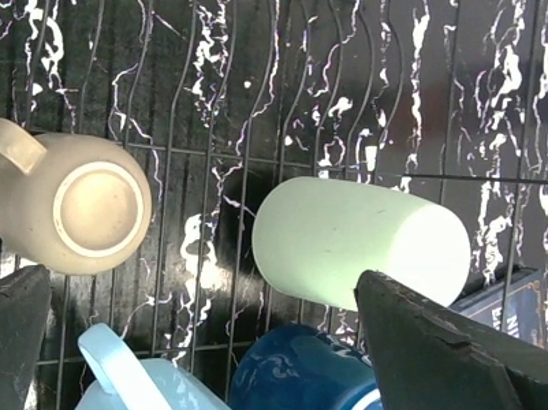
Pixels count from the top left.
Prompt: Is the dark navy blue mug @ [302, 388] to the right of the beige handled mug @ [69, 194] or to the left of it, in the image?
Response: Right.

Prompt: Which vertical direction in the frame gets the beige handled mug @ [69, 194] over to the dark navy blue mug @ [302, 388]?
Response: Down.

